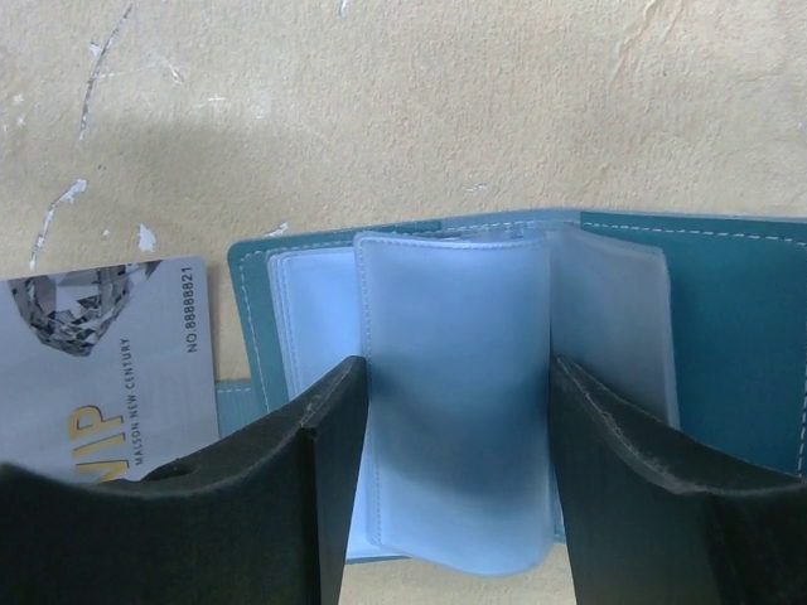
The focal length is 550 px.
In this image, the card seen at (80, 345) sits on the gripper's left.
